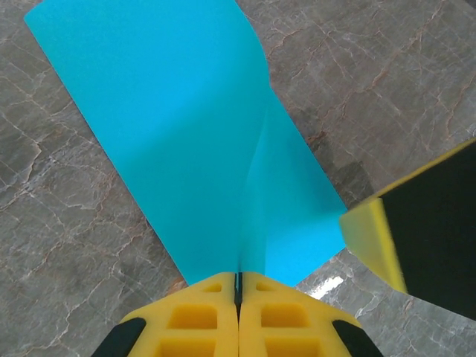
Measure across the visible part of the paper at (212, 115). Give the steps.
Actual size: about 9.5 cm
Edge pixels: (119, 173), (268, 82)
Apparent size = sqrt((268 - 119)^2 + (173 - 82)^2) = 175 px
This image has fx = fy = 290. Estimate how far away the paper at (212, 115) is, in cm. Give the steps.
Distance from the camera = focal length * actual size / apparent size = 290 * 9.5 / 175 = 15.7 cm
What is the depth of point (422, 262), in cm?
9.6
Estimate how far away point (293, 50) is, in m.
0.173
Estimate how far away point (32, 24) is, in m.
0.146
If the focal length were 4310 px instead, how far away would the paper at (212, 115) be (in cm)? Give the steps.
Distance from the camera = focal length * actual size / apparent size = 4310 * 9.5 / 175 = 234.0 cm
